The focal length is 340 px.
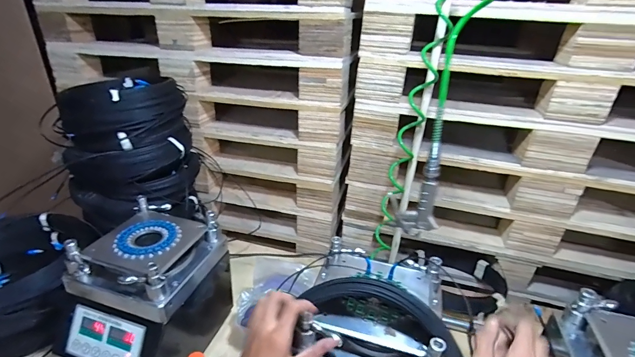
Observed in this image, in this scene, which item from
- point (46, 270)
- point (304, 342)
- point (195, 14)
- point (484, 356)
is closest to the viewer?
point (484, 356)

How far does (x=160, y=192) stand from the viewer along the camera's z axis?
2.965ft

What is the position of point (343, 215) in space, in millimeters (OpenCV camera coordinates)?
(82, 118, 1073)

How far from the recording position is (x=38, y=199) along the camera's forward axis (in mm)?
1202

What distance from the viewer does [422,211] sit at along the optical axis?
0.607m

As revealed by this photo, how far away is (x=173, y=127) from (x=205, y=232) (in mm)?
404

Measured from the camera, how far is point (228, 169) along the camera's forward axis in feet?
3.721

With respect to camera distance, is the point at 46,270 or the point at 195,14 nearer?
the point at 46,270

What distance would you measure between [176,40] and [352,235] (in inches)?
32.10

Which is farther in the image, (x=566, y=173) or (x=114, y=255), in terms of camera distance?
(x=566, y=173)

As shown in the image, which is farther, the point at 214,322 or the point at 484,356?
the point at 214,322

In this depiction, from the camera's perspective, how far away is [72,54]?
115.7 cm

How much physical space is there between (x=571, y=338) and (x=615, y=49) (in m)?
0.601

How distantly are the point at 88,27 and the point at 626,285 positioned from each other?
1735mm

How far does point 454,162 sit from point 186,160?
78.0 cm

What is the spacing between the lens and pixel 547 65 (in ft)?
2.534

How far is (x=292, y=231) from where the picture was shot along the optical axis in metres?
1.192

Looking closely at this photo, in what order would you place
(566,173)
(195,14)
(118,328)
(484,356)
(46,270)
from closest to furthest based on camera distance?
(484,356), (118,328), (46,270), (566,173), (195,14)

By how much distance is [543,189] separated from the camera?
898mm

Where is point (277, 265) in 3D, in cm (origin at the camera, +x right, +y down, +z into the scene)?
(-9.7, 21.0, 80.4)

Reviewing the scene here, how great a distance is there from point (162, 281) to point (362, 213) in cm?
63.5

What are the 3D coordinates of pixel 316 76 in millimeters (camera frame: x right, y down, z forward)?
(-5, -279, 945)

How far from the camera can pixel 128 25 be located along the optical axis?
1.494 meters
